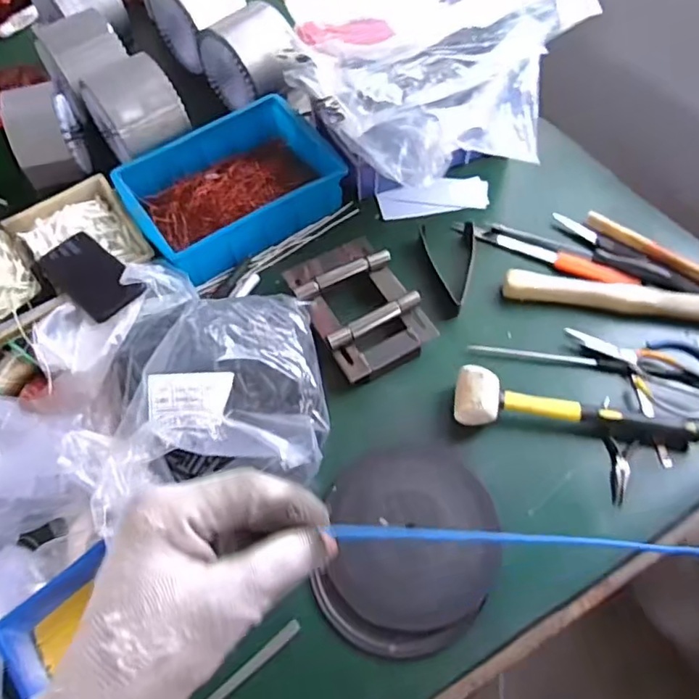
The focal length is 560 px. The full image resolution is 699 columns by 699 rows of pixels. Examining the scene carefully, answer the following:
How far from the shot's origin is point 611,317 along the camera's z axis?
31.26 inches

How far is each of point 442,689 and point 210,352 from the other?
1.423 feet

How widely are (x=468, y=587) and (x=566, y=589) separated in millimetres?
99

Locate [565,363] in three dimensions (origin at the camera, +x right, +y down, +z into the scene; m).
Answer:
(0.284, 0.019, 0.741)

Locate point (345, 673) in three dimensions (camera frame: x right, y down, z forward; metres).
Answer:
(-0.004, 0.330, 0.571)

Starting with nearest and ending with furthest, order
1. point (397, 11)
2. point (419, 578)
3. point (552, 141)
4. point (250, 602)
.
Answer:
point (250, 602)
point (419, 578)
point (397, 11)
point (552, 141)

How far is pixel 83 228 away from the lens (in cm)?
81.8

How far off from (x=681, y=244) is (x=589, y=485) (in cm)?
43.6

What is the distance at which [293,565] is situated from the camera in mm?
222

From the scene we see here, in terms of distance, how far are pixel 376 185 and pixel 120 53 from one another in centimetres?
47.1

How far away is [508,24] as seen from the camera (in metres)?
0.78

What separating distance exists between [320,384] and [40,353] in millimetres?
331

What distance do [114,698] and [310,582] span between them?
434 millimetres

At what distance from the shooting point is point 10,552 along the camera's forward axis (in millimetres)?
638

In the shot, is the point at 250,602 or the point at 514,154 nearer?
the point at 250,602

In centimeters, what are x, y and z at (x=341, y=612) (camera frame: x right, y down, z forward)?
(-0.8, 27.5, 58.8)

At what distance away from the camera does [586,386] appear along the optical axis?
0.74 meters

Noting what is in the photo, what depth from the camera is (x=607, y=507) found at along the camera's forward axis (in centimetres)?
64.6

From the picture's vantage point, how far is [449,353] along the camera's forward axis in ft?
2.42

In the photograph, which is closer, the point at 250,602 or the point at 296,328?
the point at 250,602

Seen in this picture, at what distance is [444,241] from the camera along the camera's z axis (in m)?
0.83

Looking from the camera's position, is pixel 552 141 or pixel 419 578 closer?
pixel 419 578

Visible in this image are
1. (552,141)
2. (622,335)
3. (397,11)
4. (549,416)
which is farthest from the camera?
(552,141)
